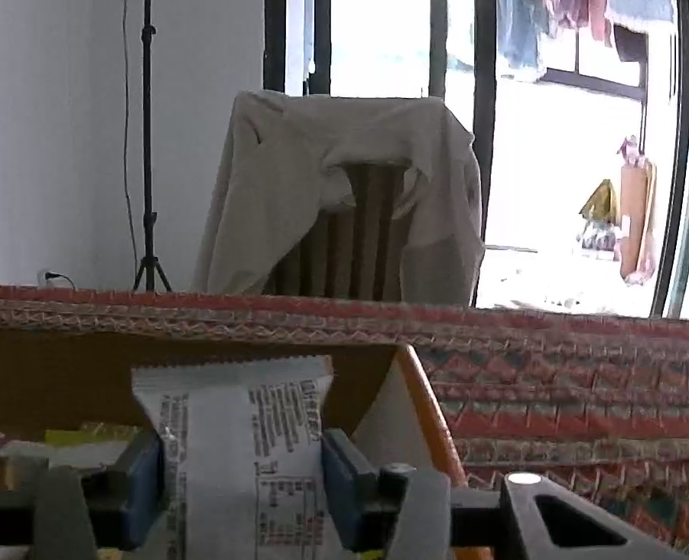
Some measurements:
Let me know how far beyond the white snack wrapper near <245, 482> the orange-rimmed wall near <432, 421> sits along the viewing direction. I need it in centimeters. Round it.
Answer:
about 12 cm
The spot at pixel <576, 103> is how far from the camera (centimeters)? Round it.
Answer:
about 343 cm
Can you see whether the spot at pixel <665, 256> or the spot at pixel <56, 29> is farther from the camera?
Answer:
the spot at pixel <665, 256>
How much extra distance from the camera does the spot at pixel <571, 187> have compared with the spot at pixel <297, 264> (centimeters)? Round it.
Answer:
about 242 cm
What's the 3D distance the spot at pixel <576, 103> to the white snack wrapper near <245, 482> (centimeters)? Round it.
Answer:
about 386 cm
